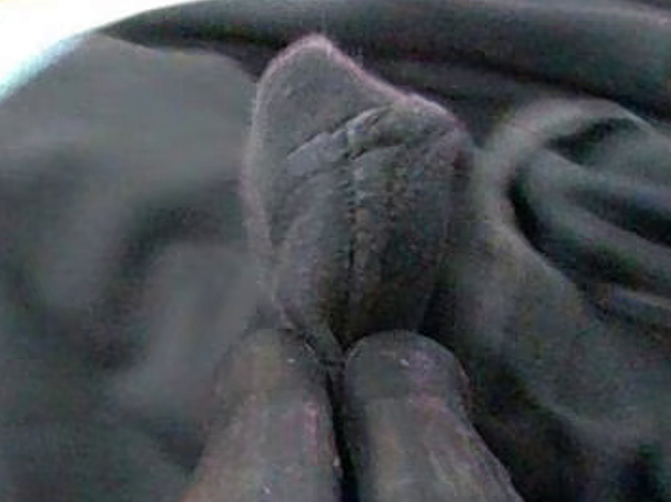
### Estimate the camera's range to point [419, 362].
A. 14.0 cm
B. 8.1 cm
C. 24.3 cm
B

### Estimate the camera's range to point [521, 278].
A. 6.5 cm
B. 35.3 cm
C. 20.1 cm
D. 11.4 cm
D

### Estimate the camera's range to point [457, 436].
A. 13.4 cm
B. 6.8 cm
B

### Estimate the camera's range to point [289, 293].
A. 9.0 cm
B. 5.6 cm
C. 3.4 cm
A

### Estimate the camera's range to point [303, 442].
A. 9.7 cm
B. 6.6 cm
B

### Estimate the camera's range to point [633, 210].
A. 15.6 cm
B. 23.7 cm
A

